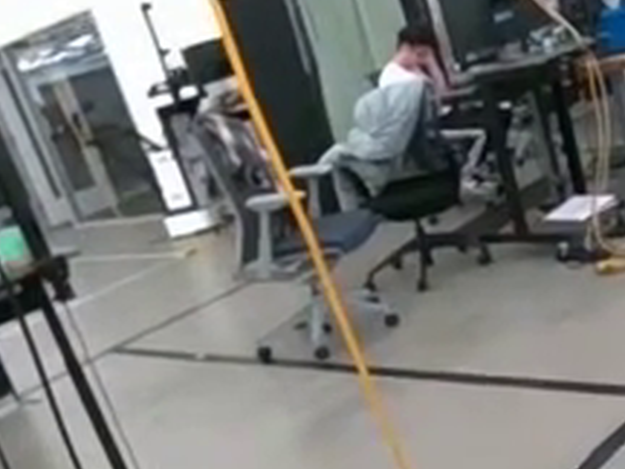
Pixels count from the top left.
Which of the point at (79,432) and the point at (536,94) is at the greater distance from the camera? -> the point at (536,94)
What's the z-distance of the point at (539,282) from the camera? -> about 4.2 metres
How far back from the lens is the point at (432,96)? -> about 4.8 metres
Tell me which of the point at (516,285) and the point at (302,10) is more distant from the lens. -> the point at (302,10)
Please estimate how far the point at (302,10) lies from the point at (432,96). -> about 1.1 metres
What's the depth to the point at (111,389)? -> about 4.6 metres
